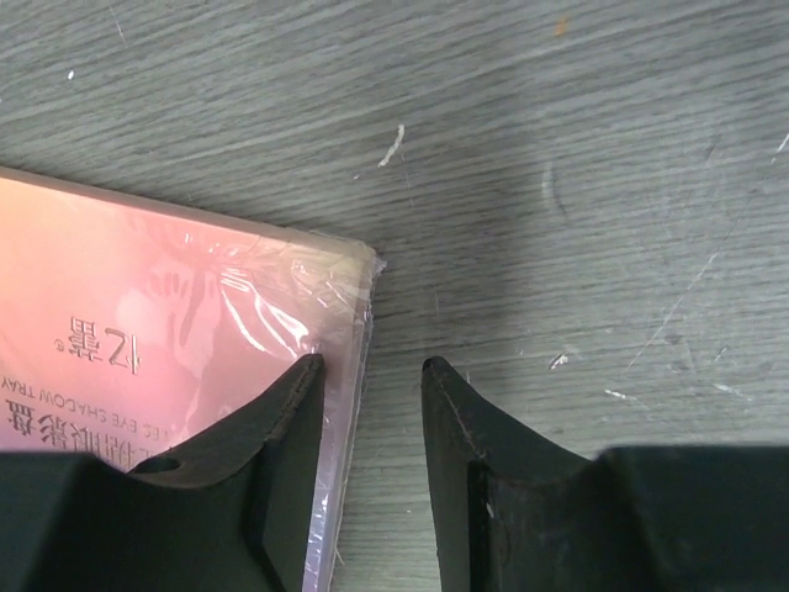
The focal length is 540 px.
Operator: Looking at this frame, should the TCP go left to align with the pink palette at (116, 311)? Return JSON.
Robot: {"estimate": true}
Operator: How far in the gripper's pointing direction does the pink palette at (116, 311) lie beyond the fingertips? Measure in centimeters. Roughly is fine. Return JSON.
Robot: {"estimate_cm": 2}
